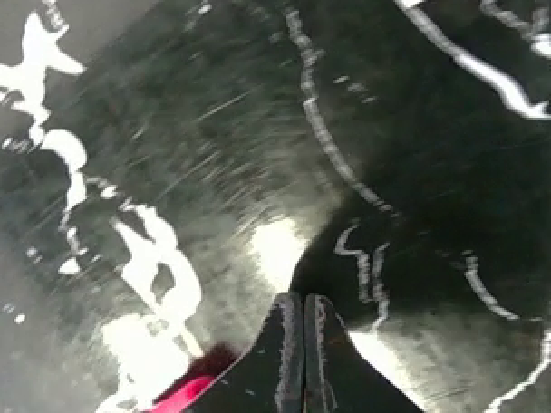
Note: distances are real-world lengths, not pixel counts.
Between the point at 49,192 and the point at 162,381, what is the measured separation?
0.051m

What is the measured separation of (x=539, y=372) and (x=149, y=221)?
0.088 meters

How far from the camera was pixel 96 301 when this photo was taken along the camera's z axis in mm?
167

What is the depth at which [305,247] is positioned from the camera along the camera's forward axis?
0.484 feet

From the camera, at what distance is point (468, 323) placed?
0.470ft

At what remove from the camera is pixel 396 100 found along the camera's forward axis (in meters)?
0.132

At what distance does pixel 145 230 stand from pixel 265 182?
0.031m

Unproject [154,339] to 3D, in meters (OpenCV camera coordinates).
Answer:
(-0.028, 0.031, 0.166)

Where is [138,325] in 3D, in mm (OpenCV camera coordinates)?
(-32, 28, 166)

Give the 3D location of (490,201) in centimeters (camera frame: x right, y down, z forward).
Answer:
(4.1, -0.1, 13.3)

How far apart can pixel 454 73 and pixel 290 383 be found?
0.063 m

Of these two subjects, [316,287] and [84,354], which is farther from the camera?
[84,354]

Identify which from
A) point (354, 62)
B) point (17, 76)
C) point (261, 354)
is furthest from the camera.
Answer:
point (17, 76)

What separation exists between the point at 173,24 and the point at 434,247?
0.220ft

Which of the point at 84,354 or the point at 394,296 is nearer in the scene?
the point at 394,296

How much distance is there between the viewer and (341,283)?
148mm

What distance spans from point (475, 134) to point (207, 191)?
56 millimetres

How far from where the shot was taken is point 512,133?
0.420 ft

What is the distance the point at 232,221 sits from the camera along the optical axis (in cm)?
15.0

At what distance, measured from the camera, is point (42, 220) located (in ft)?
0.537

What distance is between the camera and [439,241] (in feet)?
0.455

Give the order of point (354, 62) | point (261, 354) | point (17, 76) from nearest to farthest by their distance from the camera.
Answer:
point (261, 354) → point (354, 62) → point (17, 76)

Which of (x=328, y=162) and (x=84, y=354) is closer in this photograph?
(x=328, y=162)
